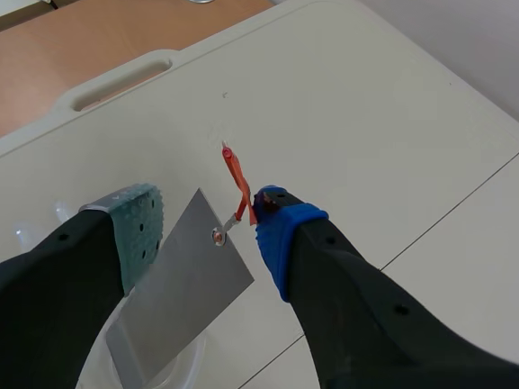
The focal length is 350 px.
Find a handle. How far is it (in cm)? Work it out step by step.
Location: (156, 61)
Edges: (55, 109), (178, 51)
Span in the image = √((178 − 55)² + (109 − 51)²) = 136 px
True span ≈ 13.0 cm
Distance = focal length × true span ÷ span in the image = 350 × 13.0 ÷ 136 = 33.5 cm
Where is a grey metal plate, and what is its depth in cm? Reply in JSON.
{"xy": [194, 279], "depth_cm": 15.1}
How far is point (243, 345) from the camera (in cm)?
23.4
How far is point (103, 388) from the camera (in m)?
0.22
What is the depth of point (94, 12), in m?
0.70
